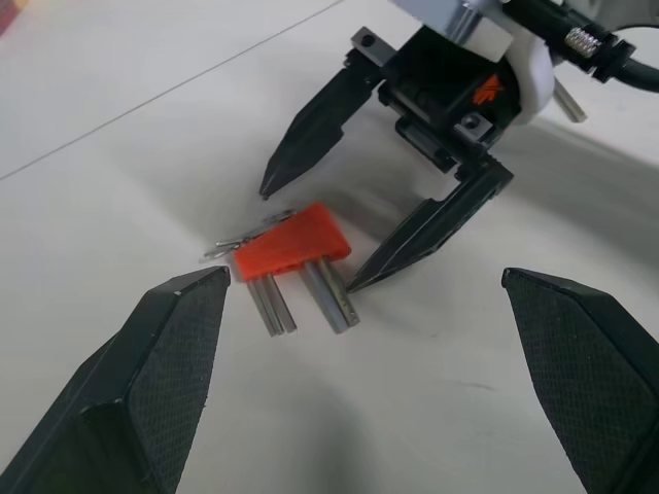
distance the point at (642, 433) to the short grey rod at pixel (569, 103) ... 0.229 m.
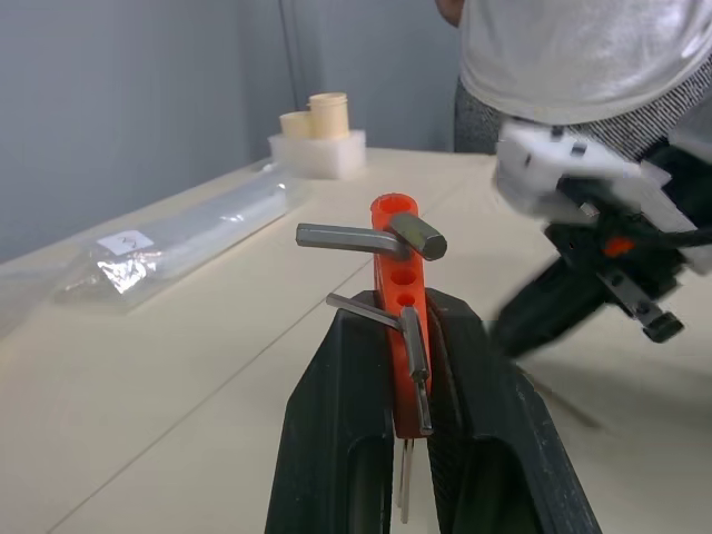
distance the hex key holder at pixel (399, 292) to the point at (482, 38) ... 0.764 m.
